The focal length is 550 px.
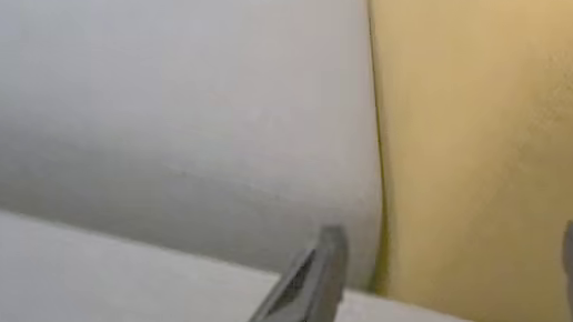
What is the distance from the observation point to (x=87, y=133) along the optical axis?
524 mm

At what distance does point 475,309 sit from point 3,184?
0.417 meters

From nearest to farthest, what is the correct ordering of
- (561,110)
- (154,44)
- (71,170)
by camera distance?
(561,110) < (71,170) < (154,44)

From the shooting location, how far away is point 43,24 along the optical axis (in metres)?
0.611

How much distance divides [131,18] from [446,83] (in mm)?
351

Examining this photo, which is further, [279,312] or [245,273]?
[245,273]

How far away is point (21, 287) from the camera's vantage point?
0.330m

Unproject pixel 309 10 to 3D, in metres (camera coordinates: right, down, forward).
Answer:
(0.040, -0.244, 0.930)

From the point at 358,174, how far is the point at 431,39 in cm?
24.5

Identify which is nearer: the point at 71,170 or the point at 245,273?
the point at 245,273

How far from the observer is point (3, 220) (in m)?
0.381

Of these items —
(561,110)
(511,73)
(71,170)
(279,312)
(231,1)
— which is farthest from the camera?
(231,1)

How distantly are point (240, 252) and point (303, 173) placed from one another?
96 mm

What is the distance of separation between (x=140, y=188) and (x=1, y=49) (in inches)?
6.83

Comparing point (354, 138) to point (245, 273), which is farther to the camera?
point (354, 138)

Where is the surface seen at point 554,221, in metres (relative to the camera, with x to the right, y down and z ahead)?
(0.228, 0.052, 0.434)

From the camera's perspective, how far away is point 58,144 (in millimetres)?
519

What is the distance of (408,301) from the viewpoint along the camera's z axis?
541 millimetres

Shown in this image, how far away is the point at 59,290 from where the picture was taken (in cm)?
33.5

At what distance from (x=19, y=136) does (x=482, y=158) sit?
1.256ft

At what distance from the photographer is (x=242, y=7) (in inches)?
32.47

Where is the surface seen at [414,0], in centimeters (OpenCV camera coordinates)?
(20.8, -26.6, 89.9)

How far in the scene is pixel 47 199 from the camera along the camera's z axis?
1.716 feet
